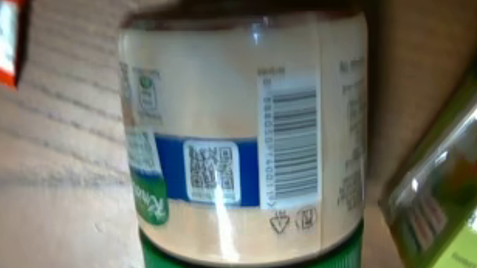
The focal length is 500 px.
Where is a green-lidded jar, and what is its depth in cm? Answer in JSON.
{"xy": [245, 78], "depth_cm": 10.6}
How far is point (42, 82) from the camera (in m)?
0.184
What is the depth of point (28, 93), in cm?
18.6
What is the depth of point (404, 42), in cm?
16.3
